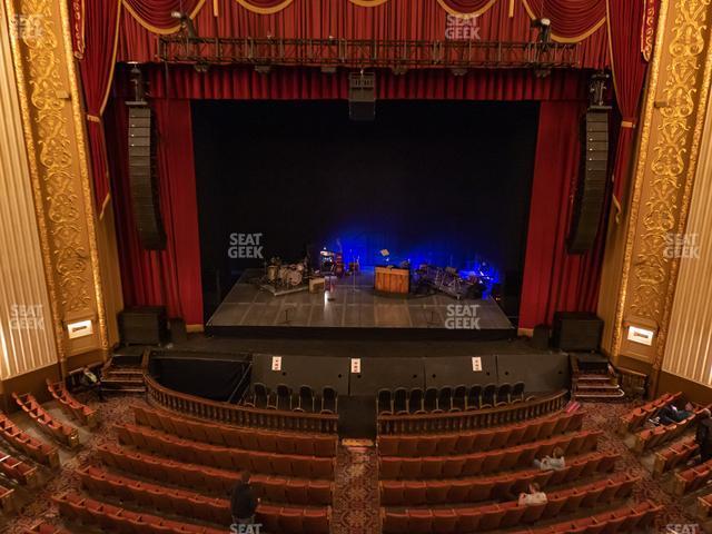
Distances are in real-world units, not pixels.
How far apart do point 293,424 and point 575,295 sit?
6.18m

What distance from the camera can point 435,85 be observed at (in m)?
9.72

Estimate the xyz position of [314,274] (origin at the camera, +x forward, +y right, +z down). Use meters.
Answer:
(13.33, -1.03, 0.18)

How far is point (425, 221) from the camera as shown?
14.1m

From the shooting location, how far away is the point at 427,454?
754cm

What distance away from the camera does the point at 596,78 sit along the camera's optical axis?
8.82 meters

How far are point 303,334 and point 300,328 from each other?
0.13m

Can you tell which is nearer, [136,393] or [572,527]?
[572,527]

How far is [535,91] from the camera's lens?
970cm

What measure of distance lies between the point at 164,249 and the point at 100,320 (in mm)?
1743

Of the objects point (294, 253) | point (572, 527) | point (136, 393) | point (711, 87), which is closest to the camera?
point (572, 527)

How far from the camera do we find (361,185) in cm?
1403

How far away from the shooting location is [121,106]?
32.7ft

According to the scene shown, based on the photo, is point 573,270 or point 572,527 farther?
point 573,270

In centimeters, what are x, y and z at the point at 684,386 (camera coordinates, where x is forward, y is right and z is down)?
(905, 551, 200)

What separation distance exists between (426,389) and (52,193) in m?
7.23

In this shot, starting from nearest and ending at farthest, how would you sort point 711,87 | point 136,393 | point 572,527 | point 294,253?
point 572,527, point 711,87, point 136,393, point 294,253

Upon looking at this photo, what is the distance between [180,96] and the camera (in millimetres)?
9828

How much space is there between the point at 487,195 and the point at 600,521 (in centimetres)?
838

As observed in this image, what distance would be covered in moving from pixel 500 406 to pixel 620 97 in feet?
18.1

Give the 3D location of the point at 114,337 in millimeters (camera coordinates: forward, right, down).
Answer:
(10406, -4658, 1360)

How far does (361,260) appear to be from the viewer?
14508 millimetres

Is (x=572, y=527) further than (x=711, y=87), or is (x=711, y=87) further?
(x=711, y=87)
